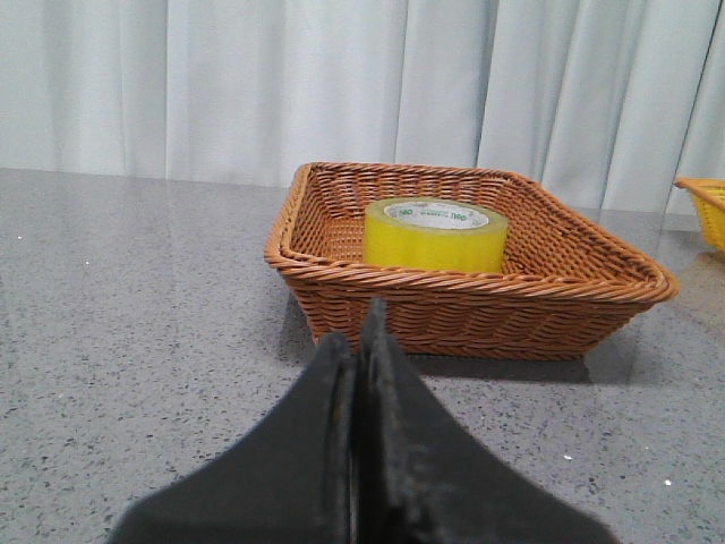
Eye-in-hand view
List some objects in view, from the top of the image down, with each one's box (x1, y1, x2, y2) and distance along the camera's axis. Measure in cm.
- white curtain: [0, 0, 725, 213], 77.0 cm
- brown wicker basket: [265, 163, 677, 360], 30.3 cm
- yellow tape roll: [364, 197, 508, 272], 38.9 cm

